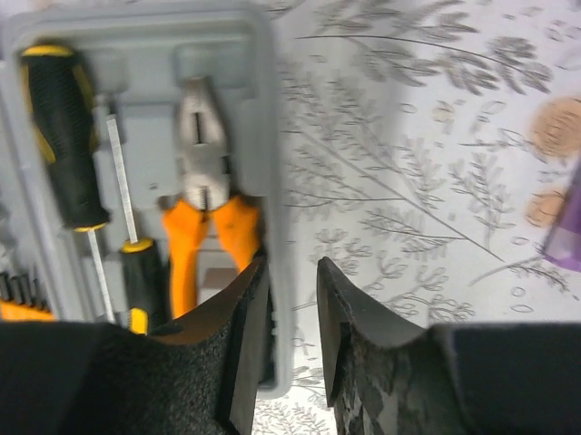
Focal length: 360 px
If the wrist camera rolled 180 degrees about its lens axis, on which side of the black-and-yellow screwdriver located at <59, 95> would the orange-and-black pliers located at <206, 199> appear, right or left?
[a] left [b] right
[a] left
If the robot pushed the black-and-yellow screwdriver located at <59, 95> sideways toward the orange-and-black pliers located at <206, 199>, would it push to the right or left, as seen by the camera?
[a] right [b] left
[a] right
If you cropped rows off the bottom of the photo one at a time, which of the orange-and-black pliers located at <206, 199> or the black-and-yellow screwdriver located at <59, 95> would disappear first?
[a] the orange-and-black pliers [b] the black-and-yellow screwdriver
[a] the orange-and-black pliers
